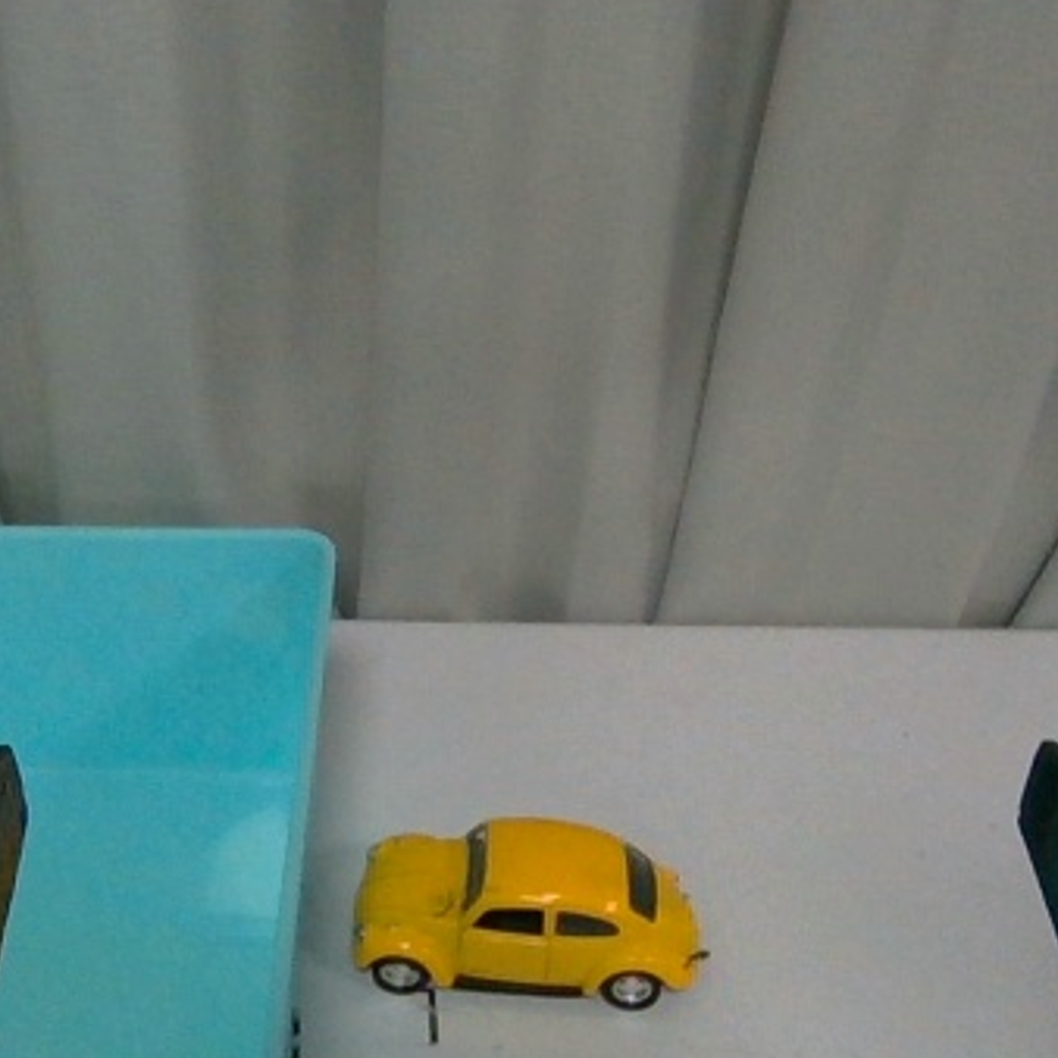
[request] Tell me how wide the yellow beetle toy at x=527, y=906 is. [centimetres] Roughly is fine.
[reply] 5 cm
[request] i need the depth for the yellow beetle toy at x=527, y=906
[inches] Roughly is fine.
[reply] 14 in
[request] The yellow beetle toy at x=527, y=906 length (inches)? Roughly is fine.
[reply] 4 in
